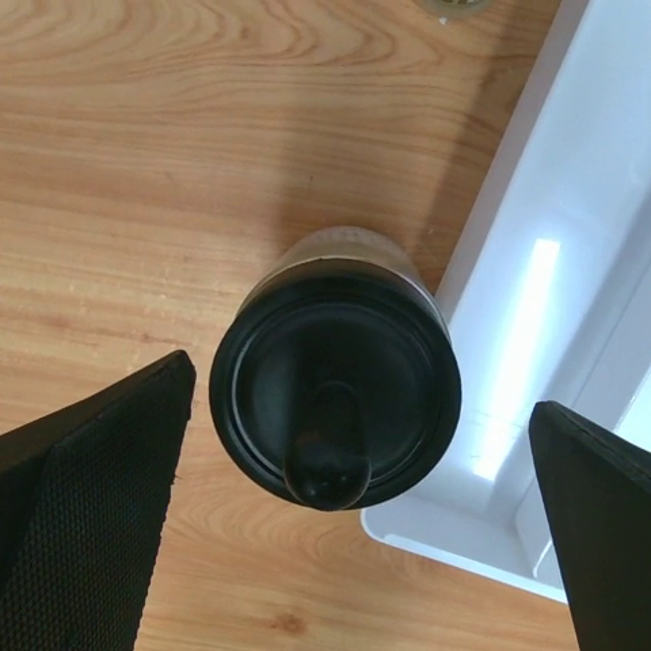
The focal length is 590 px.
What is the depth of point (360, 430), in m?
0.119
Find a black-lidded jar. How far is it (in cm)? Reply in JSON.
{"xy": [334, 379], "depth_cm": 13.7}
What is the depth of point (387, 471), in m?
0.145
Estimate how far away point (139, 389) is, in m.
0.124
